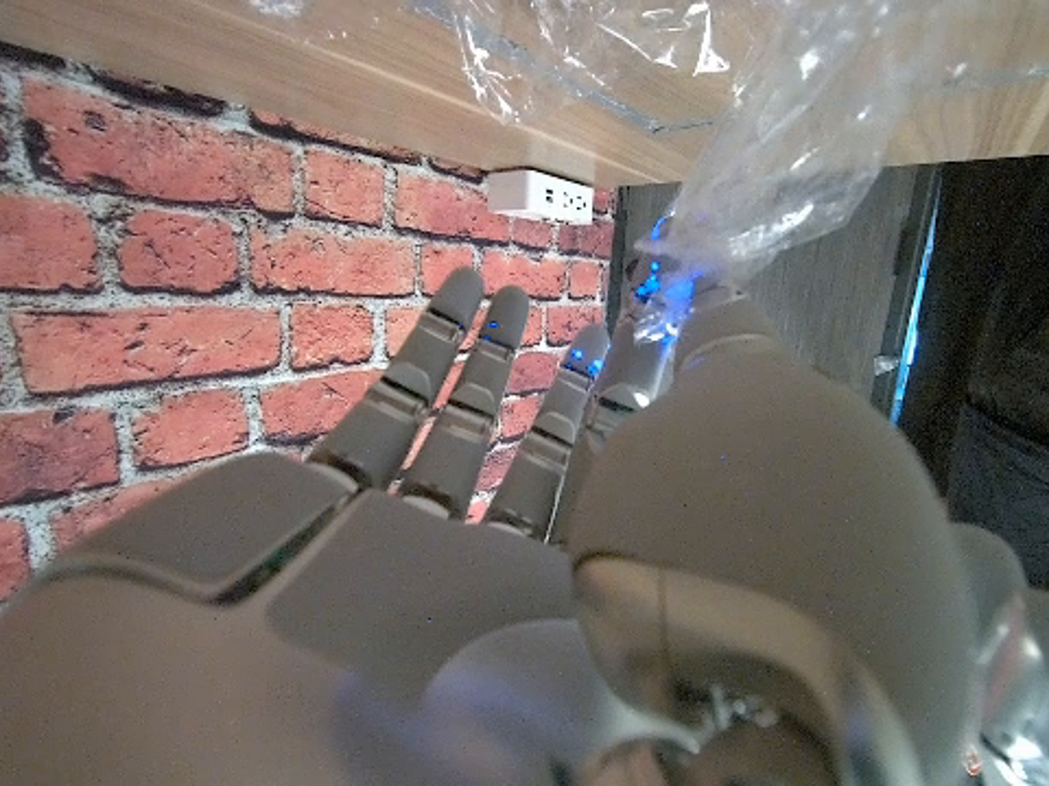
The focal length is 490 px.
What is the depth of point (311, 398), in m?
0.51
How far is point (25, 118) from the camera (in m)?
0.32
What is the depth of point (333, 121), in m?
0.44
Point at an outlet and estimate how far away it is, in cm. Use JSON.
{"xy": [529, 195], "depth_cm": 58.8}
